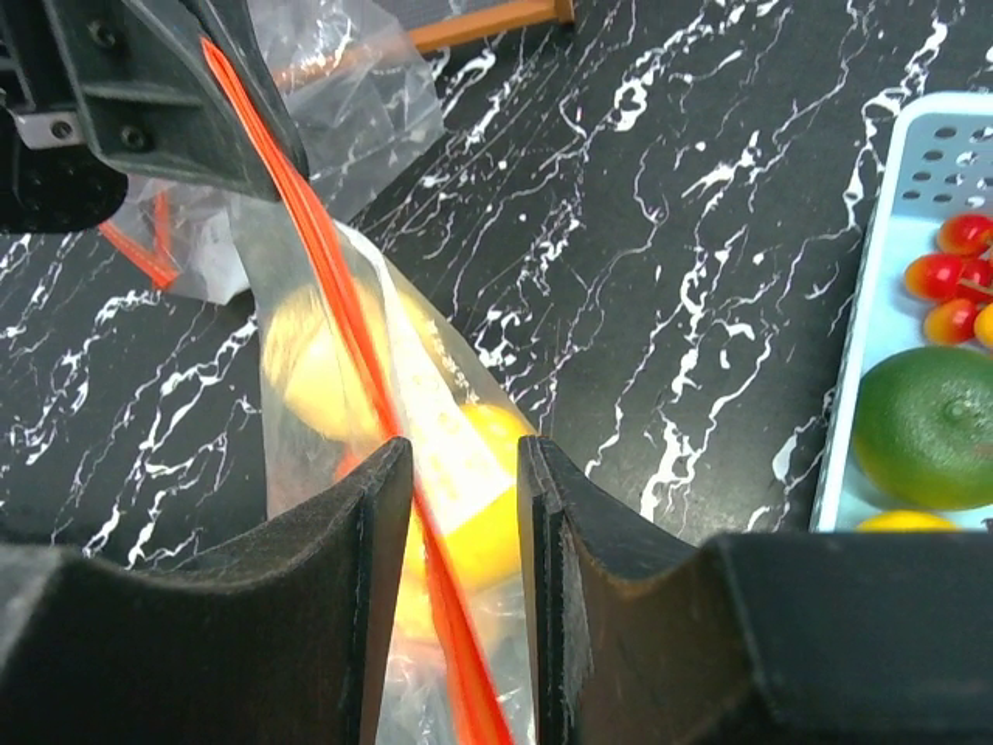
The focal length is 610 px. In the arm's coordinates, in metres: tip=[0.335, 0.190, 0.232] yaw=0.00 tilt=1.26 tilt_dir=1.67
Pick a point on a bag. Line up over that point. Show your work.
Bag: at (352, 78)
Where the gripper would land: (590, 538)
Gap right in the image: about -0.130 m
Gap up in the image: about 0.297 m
Image right, in the arm's axes = (cos(yaw), sin(yaw)) = (cos(0.00), sin(0.00)) = (1.000, 0.000)
Image up, in the arm's axes = (-sin(yaw), cos(yaw)) = (0.000, 1.000)
Move = gap right * image right + gap up * image up = -0.130 * (1.000, 0.000) + 0.297 * (0.000, 1.000) = (-0.130, 0.297) m
New position = tip + move = (0.335, 0.190) + (-0.130, 0.297) = (0.205, 0.487) m
Distance to move = sqrt((-0.130)^2 + 0.297^2) = 0.324 m
Already lined up (within 0.02 m)? 0.324 >= 0.02, so no
